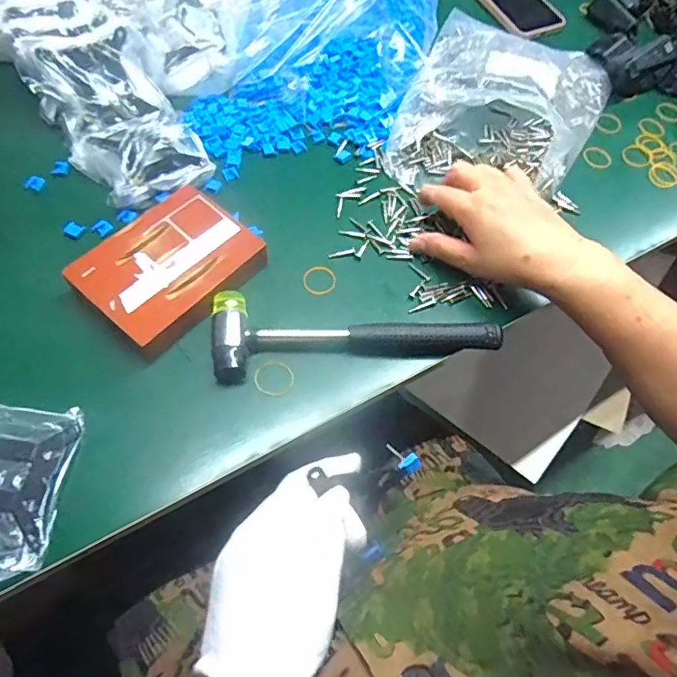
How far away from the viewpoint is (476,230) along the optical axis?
43.9cm

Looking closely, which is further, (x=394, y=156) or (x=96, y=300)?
(x=394, y=156)

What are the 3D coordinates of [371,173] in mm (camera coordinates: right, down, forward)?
(35, -172, 538)

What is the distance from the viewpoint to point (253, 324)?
0.454 meters

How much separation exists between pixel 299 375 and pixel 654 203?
1.442ft

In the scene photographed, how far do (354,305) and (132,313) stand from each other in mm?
187

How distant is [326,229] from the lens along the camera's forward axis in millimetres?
505

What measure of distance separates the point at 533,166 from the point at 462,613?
464mm

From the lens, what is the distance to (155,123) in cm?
51.2

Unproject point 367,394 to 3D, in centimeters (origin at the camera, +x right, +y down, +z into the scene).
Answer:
(2.4, 4.7, 42.9)

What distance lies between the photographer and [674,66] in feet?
2.029

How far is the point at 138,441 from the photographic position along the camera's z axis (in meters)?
0.399

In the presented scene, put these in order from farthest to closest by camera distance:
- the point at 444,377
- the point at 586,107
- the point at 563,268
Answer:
the point at 444,377
the point at 586,107
the point at 563,268

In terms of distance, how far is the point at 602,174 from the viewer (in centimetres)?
57.4

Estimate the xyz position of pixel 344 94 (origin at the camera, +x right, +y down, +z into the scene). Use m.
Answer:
(0.006, -0.271, 0.577)

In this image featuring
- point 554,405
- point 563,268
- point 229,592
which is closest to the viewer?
point 229,592

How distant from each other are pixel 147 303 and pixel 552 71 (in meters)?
0.503

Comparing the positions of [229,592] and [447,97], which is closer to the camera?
[229,592]

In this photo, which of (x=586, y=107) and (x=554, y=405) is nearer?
(x=586, y=107)

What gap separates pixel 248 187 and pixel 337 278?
0.135 m

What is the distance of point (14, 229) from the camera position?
49.2 centimetres

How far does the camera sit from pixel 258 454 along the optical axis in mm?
394

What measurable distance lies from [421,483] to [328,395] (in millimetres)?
157
